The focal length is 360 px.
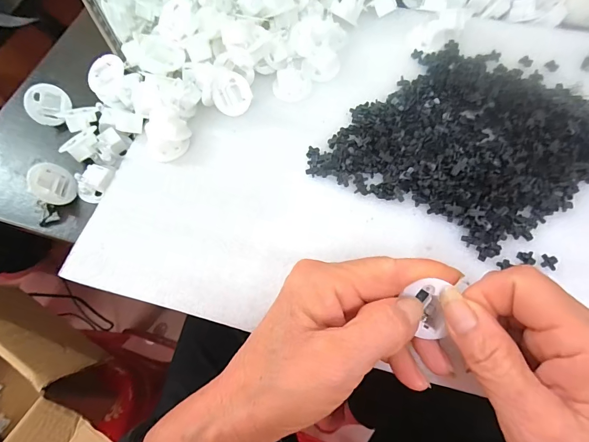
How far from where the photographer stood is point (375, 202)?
9.86 inches

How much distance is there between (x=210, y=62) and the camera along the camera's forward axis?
0.921 ft

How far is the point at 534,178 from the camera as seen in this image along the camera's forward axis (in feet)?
0.800

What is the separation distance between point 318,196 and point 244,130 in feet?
0.279

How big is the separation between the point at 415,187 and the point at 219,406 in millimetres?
184

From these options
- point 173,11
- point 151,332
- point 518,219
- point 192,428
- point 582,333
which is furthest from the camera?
point 151,332

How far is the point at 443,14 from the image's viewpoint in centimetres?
31.0

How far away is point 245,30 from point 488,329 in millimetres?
257

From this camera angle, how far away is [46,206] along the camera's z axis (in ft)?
0.873

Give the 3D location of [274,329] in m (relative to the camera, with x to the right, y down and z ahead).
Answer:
(-0.009, 0.050, 0.164)

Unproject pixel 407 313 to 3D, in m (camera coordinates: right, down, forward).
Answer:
(0.053, 0.044, 0.168)

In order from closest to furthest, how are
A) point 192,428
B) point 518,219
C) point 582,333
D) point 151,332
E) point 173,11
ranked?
point 582,333 < point 192,428 < point 518,219 < point 173,11 < point 151,332

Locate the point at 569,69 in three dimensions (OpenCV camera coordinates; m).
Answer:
(0.226, -0.125, 0.293)

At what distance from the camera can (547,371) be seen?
151mm

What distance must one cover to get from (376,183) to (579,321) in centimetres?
14.2

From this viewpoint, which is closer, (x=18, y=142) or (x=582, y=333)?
(x=582, y=333)

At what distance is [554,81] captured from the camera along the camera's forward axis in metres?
0.287

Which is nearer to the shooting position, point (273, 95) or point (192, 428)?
point (192, 428)

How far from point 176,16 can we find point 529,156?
280 mm

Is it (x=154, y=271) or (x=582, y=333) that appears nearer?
(x=582, y=333)

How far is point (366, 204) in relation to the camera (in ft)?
0.823

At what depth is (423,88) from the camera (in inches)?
11.07

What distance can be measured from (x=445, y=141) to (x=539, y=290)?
0.453ft
